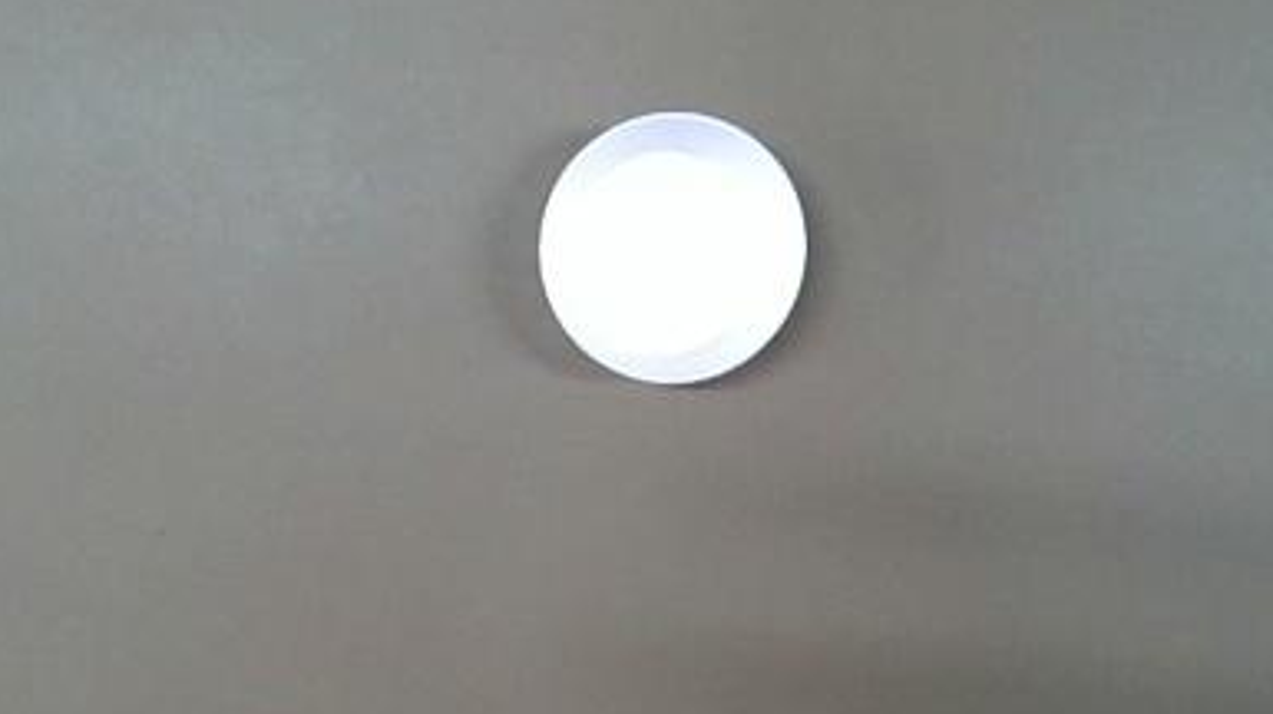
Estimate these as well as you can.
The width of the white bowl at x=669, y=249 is 12.5 cm.
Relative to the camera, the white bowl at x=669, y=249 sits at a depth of 61.5 cm.
